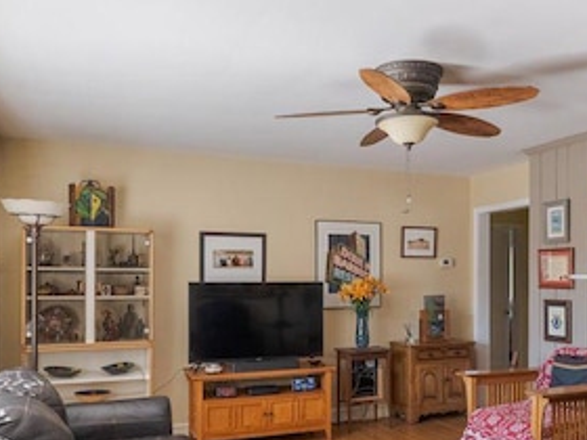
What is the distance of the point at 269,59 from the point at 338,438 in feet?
10.8

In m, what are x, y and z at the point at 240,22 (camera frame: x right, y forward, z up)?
(-0.20, 2.76, 0.81)

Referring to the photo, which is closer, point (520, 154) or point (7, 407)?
point (7, 407)

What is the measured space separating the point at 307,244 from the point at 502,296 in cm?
225

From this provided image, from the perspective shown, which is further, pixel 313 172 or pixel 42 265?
pixel 313 172

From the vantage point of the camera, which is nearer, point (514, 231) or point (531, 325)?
point (531, 325)

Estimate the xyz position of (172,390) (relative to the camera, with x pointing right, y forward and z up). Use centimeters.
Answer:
(-101, 531, -150)

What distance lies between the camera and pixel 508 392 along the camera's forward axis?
430cm

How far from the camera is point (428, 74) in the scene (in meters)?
3.01

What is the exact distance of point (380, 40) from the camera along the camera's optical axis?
9.31 feet

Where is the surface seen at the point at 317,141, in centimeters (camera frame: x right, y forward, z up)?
(22, 488, 59)

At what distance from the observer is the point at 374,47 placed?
291 centimetres

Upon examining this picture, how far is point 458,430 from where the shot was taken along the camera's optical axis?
5.18 metres

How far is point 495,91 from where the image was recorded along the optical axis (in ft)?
8.66

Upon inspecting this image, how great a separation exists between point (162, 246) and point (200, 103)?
5.90 ft

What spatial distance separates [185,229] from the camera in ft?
18.0

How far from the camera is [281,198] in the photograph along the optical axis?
227 inches

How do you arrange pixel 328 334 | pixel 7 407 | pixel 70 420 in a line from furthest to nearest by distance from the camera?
pixel 328 334, pixel 70 420, pixel 7 407

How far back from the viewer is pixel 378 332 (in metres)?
5.95

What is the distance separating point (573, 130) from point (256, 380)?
311cm

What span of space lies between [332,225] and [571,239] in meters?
2.24

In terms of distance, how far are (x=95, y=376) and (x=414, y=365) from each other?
9.01 feet

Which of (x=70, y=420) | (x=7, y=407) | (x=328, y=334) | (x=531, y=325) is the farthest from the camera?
(x=328, y=334)
